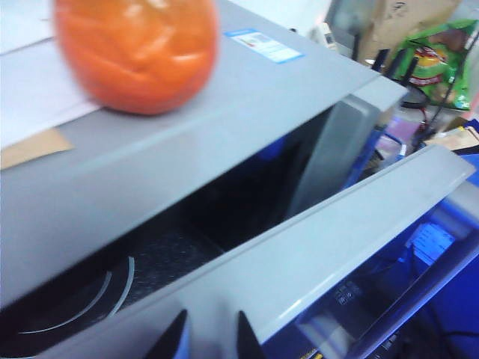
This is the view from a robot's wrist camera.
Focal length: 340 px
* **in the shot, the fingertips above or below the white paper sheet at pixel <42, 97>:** Below
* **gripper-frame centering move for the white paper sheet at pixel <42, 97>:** Left: 0.092 meters; up: 0.033 meters
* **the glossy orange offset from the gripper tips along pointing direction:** 0.081 meters
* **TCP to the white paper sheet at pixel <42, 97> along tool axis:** 0.102 meters
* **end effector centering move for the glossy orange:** Left: 0.034 meters; up: 0.056 meters
